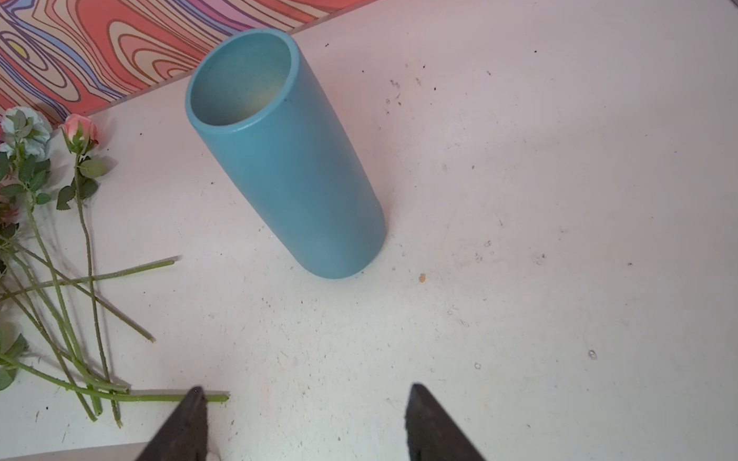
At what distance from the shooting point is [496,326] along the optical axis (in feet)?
1.056

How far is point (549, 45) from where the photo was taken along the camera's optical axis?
411 millimetres

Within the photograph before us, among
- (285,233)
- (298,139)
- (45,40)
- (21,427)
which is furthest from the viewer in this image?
(45,40)

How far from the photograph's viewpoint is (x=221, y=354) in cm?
35.7

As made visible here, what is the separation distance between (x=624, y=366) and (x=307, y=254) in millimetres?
243

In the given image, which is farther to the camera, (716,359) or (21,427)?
(21,427)

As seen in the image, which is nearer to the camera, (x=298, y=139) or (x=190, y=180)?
(x=298, y=139)

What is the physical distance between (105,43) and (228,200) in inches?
14.72

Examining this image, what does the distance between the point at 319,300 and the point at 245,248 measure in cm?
11.1

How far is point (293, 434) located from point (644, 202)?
34.8 centimetres

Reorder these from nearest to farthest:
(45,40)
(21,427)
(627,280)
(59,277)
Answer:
(627,280) < (21,427) < (59,277) < (45,40)

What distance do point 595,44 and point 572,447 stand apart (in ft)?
1.145

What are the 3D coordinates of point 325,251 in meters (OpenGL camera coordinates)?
(-0.039, -0.016, -0.300)

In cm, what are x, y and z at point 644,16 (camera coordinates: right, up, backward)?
(27.0, 20.3, -39.9)

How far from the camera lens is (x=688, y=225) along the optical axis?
324mm

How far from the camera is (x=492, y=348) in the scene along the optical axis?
12.46 inches

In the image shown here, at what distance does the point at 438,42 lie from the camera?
447 millimetres

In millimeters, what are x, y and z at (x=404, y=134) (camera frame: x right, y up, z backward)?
(37, 102, -408)

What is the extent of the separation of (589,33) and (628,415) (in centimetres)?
33.5

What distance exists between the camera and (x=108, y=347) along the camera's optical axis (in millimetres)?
386

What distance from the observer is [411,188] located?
383 millimetres

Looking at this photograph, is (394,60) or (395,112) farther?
(394,60)

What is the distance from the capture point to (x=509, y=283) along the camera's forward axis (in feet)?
1.088
